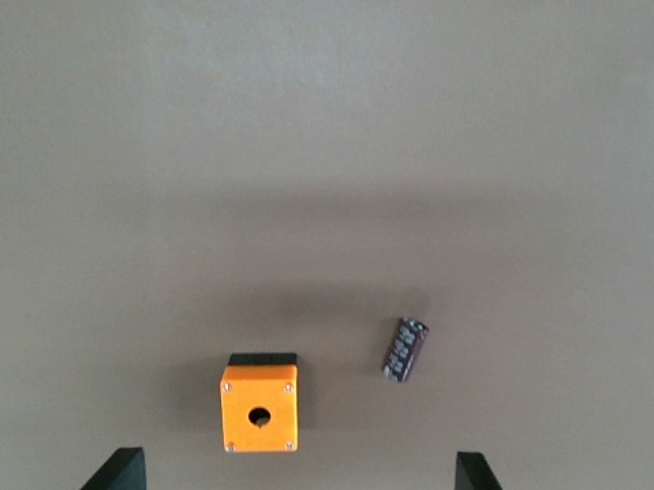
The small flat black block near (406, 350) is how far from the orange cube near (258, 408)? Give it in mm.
160 millimetres
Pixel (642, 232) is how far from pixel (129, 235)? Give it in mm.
520 millimetres
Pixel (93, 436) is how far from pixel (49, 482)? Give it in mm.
81 millimetres
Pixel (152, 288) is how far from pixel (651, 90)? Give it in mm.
526 millimetres
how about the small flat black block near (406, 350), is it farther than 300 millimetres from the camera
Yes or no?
Yes
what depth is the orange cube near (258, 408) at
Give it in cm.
52.0 centimetres
